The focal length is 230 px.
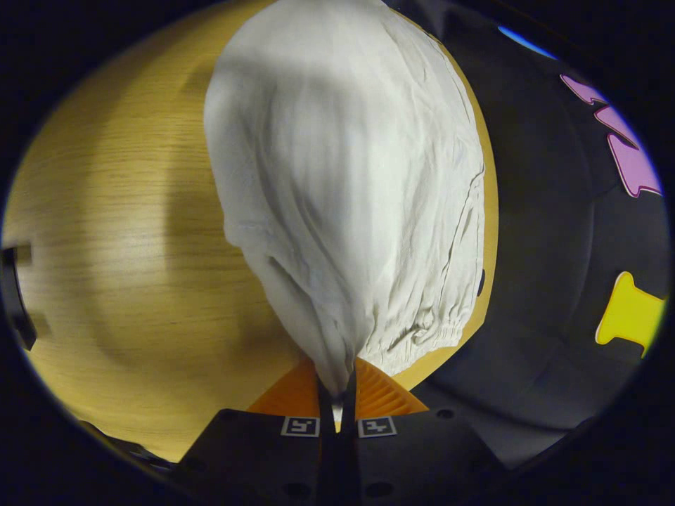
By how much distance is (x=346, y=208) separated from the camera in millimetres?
134

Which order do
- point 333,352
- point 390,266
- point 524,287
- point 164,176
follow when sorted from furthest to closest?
point 524,287 > point 390,266 > point 333,352 > point 164,176

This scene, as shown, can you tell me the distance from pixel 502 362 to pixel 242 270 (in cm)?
60.3

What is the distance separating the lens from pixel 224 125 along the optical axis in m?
0.086

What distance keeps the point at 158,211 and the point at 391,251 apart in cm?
15.0

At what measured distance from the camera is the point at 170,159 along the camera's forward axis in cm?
7.5

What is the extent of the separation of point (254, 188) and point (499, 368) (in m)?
0.636

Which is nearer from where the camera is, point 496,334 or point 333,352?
point 333,352

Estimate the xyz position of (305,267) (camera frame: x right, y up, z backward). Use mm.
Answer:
(-17, -9, -117)

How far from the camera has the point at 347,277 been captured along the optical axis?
5.37 inches

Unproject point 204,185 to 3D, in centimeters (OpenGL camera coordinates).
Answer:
(-6.3, 3.7, -8.9)

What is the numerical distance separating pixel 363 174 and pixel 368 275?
7.6cm

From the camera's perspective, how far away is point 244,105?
0.087 meters

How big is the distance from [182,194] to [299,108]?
8.3 centimetres

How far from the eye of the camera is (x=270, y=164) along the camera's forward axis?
0.103m

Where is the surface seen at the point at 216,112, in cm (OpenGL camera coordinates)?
(-6.1, 8.2, -8.1)

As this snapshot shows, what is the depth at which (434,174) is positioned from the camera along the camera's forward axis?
0.639 ft

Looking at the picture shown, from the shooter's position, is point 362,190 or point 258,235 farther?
point 362,190

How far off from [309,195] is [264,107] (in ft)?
0.209

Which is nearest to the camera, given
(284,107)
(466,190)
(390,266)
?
(284,107)

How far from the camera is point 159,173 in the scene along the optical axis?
0.073m

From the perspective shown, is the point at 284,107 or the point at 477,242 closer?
the point at 284,107

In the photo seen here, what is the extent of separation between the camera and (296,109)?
10.2cm
